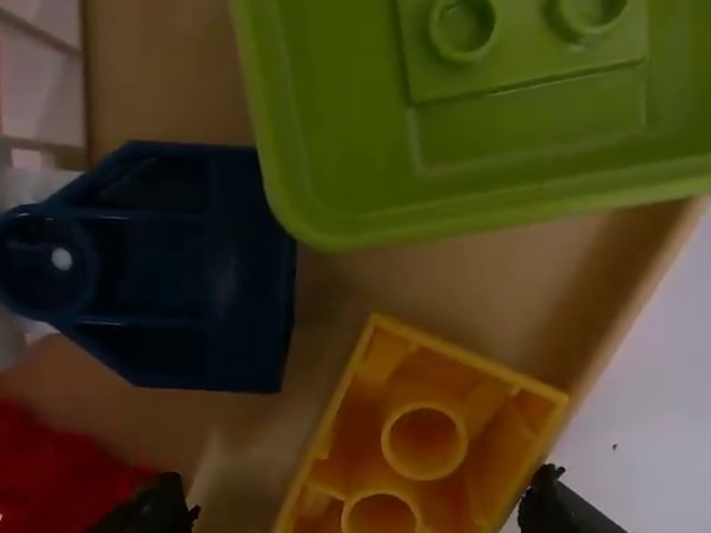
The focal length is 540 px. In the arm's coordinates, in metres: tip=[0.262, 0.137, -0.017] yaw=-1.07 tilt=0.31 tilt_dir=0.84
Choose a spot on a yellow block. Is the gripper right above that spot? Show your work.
Yellow block: pixel (384, 518)
Spot straight below the gripper: (350, 504)
Offset right in the picture ~ 0.006 m
Offset up in the picture ~ 0.001 m
Picture right, in the arm's axes = (cos(yaw), sin(yaw)) = (cos(-1.07), sin(-1.07)) = (0.480, -0.877)
Picture up, in the arm's axes = (-sin(yaw), cos(yaw)) = (0.877, 0.480)
Move = offset right * picture right + offset up * picture up = 0.006 * (0.480, -0.877) + 0.001 * (0.877, 0.480) = (0.004, -0.005) m
Goal = tip + move = (0.262, 0.137) + (0.004, -0.005) = (0.266, 0.132) m
Length of the move = sqrt(0.004**2 + (-0.005)**2) = 0.006 m
Lined up (within 0.02 m)? 0.006 < 0.02, so yes
